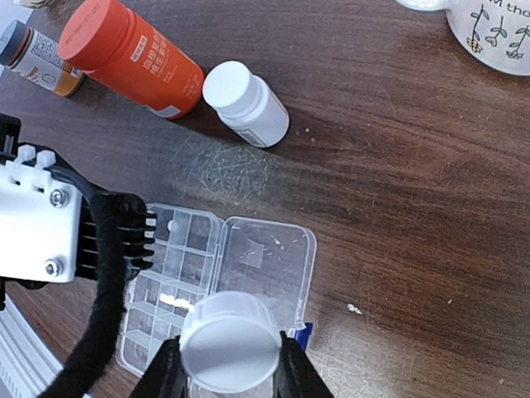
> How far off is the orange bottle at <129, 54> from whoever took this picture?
~7.4 in.
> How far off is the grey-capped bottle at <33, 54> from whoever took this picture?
~11.5 in.
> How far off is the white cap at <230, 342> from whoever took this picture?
~3.2 in.
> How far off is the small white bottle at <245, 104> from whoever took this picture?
~6.6 in.
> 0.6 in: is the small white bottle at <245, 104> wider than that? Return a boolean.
True
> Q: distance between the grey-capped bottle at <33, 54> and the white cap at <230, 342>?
~13.5 in.
